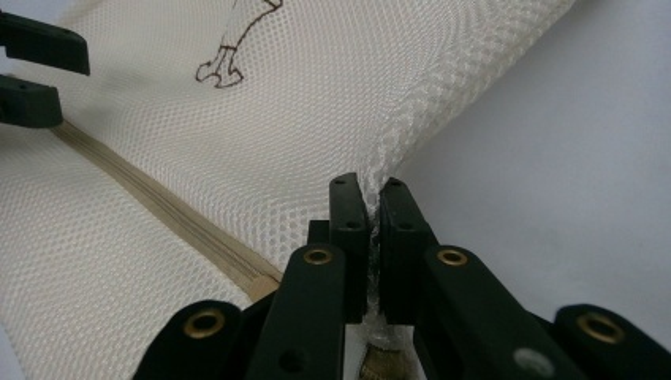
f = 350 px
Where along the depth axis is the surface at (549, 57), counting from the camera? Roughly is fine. 18cm
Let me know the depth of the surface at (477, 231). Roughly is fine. 14cm
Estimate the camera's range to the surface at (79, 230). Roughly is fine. 17cm
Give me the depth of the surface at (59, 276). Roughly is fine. 16cm
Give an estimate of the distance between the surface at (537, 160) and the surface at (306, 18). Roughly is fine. 15cm
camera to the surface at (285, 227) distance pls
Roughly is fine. 14cm
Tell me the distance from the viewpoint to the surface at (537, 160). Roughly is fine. 15cm
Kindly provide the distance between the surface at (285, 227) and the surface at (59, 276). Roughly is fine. 11cm
